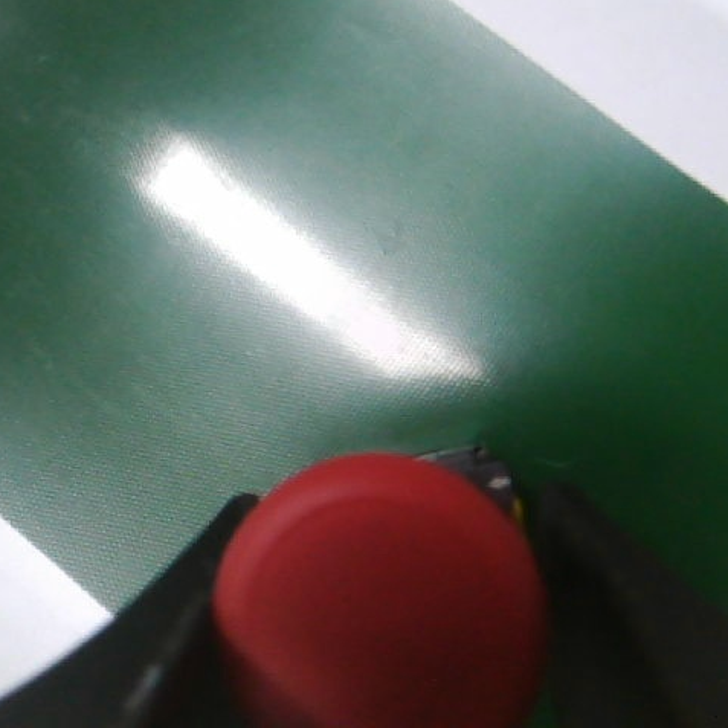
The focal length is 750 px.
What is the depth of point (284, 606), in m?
0.083
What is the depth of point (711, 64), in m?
0.233
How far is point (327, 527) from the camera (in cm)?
8.5
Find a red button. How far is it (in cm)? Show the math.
Location: (380, 599)
Edges: (215, 590), (542, 590)
Apparent size = 542 − 215 = 327 px
Real size ≈ 3.7 cm
Depth = focal length × real size ÷ apparent size = 750 × 3.7 ÷ 327 = 8.5 cm
